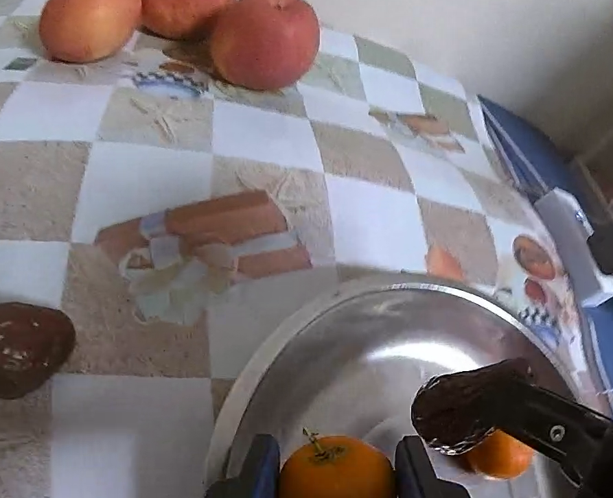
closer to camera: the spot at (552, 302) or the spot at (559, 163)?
The spot at (552, 302).
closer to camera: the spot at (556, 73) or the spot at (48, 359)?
The spot at (48, 359).
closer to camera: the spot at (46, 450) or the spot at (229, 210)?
The spot at (46, 450).
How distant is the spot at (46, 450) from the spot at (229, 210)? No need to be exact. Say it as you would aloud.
Fourteen centimetres.
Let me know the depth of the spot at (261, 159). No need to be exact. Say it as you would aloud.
Twenty-four centimetres.
